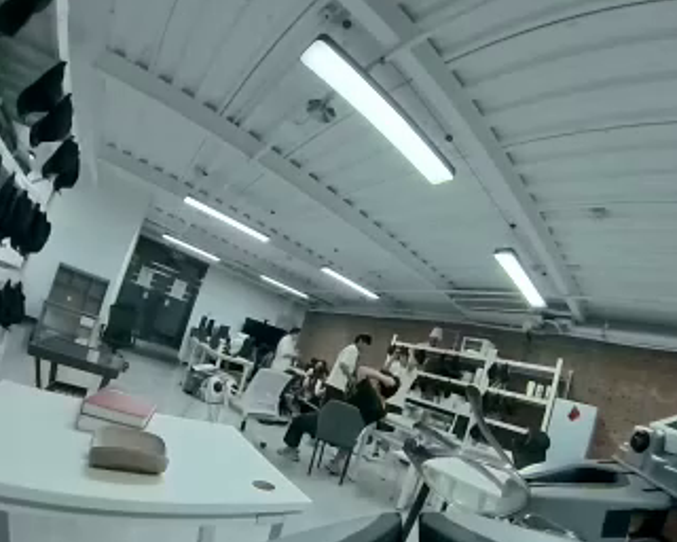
In camera coordinates, the surface at (591, 430) has a depth of two hundred fifty-five centimetres.
Of the surface at (601, 255) and the case at (130, 449), the one in front from the camera's view is the case at (130, 449).
The photo places the surface at (532, 164) at a depth of two hundred eleven centimetres.
Relative to the camera, the surface at (142, 231) sits at a depth of five hundred twenty-two centimetres.
